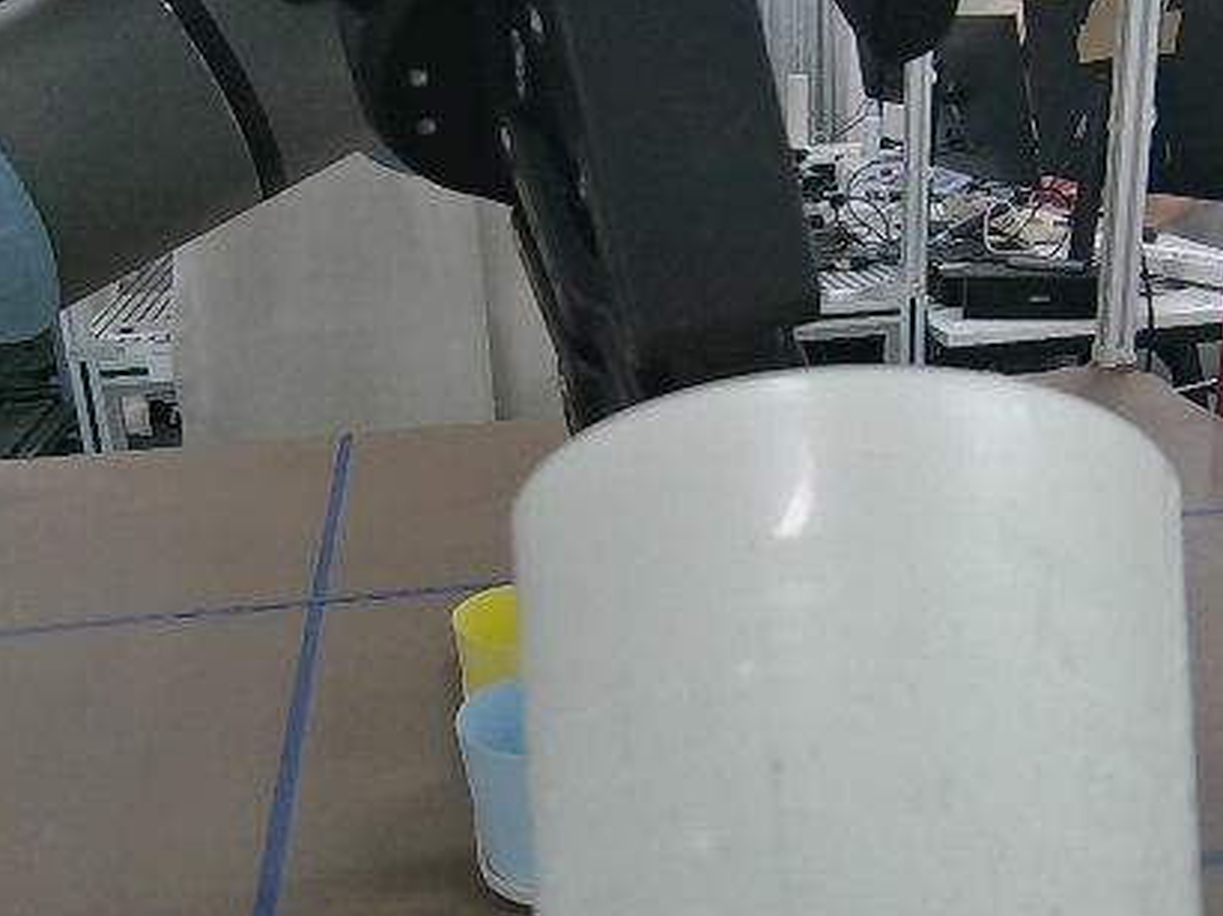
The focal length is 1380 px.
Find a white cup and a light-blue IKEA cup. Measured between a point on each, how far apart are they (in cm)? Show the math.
White cup: at (860, 768), depth ~ 17.0 cm
Light-blue IKEA cup: at (490, 723), depth ~ 65.1 cm
Offset across the image ~ 13.6 cm
Depth offset = 65.1 - 17.0 = 48.1 cm
Straight-line distance = sqrt(offset across the image**2 + depth offset**2) = sqrt(13.6**2 + 48.1**2) = 50.0 cm
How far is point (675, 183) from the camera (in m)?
0.25
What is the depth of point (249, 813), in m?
0.72
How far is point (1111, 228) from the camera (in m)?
1.38
